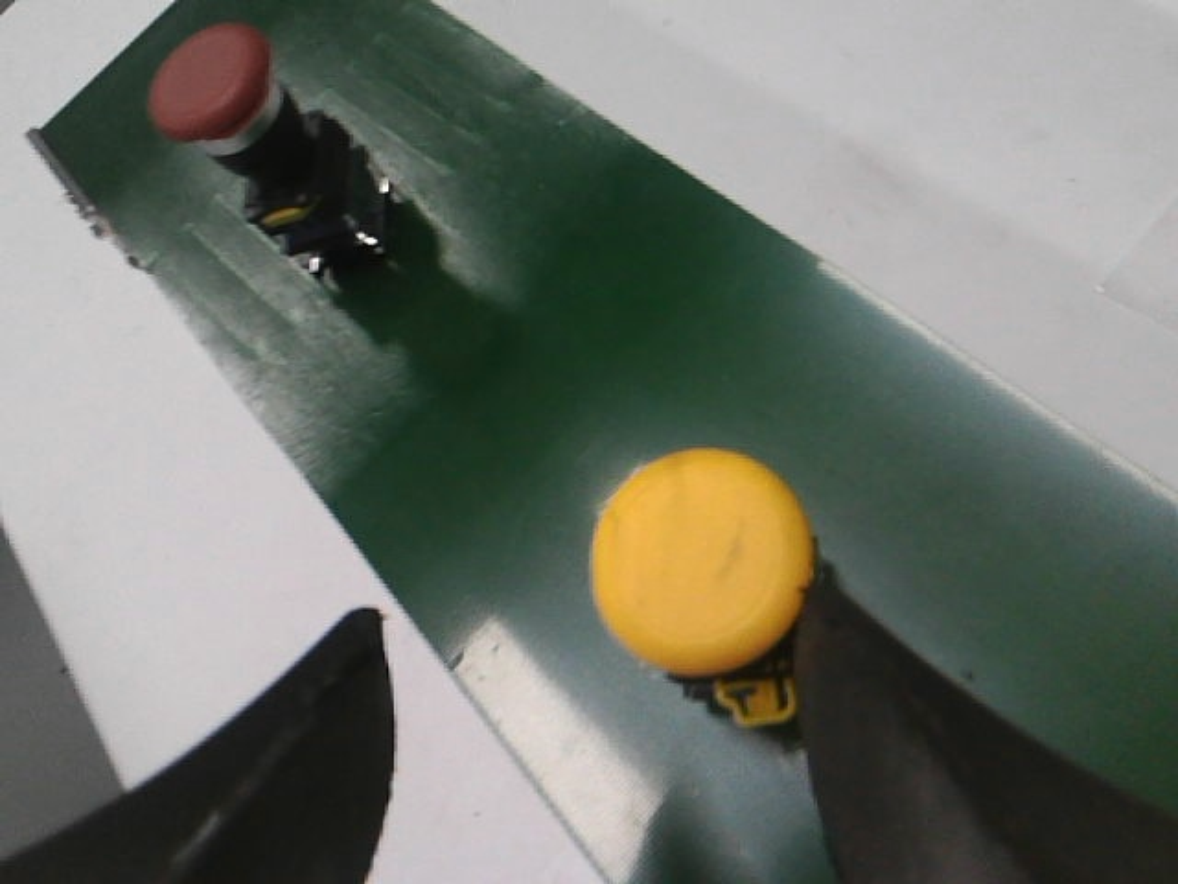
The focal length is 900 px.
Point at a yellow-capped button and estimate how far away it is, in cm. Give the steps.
Location: (702, 542)
Edge pixels: (621, 642), (781, 482)
Size in pixels = √((781 − 621)² + (642 − 482)²) = 226 px
Physical size ≈ 3.9 cm
Depth = focal length × physical size ÷ size in pixels = 900 × 3.9 ÷ 226 = 15.5 cm
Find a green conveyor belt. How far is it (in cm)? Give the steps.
Location: (578, 317)
Edge pixels: (465, 684), (773, 232)
Size in pixels = √((773 − 465)² + (684 − 232)²) = 547 px
Physical size ≈ 14.3 cm
Depth = focal length × physical size ÷ size in pixels = 900 × 14.3 ÷ 547 = 23.5 cm
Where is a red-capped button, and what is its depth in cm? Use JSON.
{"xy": [210, 87], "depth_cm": 24.1}
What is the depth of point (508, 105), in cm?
29.4
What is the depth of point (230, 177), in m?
0.32
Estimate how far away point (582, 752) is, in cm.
20.8
